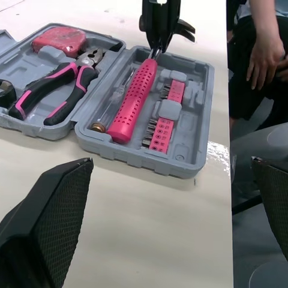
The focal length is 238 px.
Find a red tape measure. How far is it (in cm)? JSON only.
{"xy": [59, 40], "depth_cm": 31.6}
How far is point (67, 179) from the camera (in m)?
0.075
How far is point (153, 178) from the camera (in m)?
0.213
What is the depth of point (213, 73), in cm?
32.4
